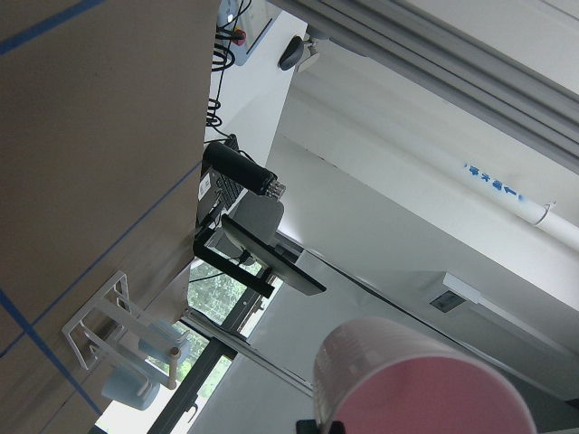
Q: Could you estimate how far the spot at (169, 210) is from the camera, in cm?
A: About 79.6 centimetres
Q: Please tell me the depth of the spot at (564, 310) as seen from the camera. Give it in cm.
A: About 232.3 centimetres
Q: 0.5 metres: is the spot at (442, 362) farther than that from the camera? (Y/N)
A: N
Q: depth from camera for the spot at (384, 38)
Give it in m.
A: About 0.445 metres
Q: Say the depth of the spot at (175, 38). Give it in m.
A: About 0.502 metres
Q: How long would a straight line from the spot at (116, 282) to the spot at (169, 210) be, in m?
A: About 0.162 metres
